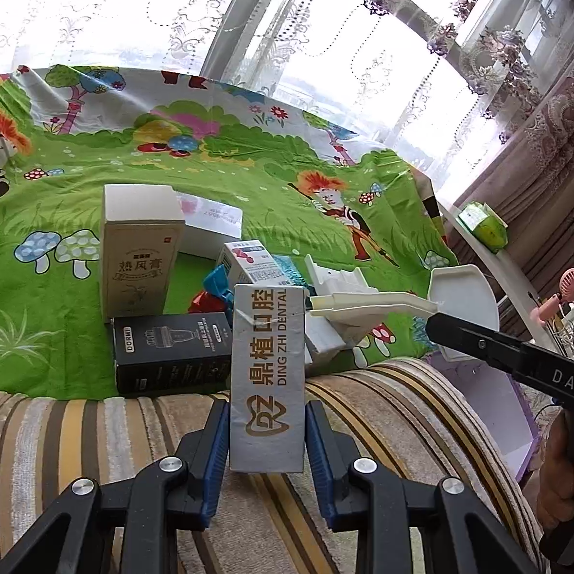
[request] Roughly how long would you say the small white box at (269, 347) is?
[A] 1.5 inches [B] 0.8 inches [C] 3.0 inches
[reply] C
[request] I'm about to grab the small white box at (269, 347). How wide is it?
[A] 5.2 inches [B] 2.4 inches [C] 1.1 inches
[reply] C
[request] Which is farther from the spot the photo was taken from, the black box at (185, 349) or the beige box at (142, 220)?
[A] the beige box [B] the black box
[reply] B
